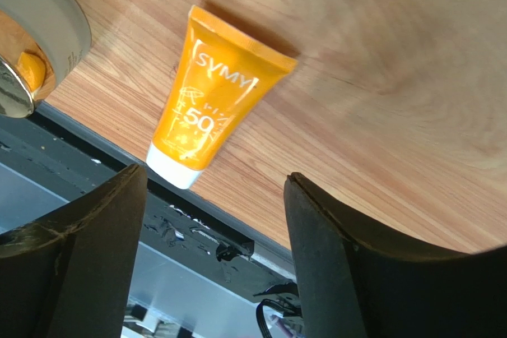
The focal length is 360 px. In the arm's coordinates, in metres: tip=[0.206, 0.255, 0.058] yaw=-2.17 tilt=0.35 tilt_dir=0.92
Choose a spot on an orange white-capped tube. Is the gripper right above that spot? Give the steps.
Orange white-capped tube: pixel (230, 69)
Spot straight below the gripper: (235, 125)
Error right in the image ≈ -0.003 m
Error up in the image ≈ 0.031 m
Image right, in the arm's axes = (cos(yaw), sin(yaw)) = (cos(-2.17), sin(-2.17)) = (-0.564, -0.826)
Image up, in the arm's axes = (-sin(yaw), cos(yaw)) = (0.826, -0.564)
Move = error right × image right + error up × image up = -0.003 × (-0.564, -0.826) + 0.031 × (0.826, -0.564) = (0.027, -0.015) m
Goal = tip + move = (0.206, 0.255) + (0.027, -0.015) = (0.233, 0.240) m
Distance to move = √(0.027² + (-0.015)²) = 0.031 m
Lined up (within 0.02 m)? 0.031 ≥ 0.02, so no
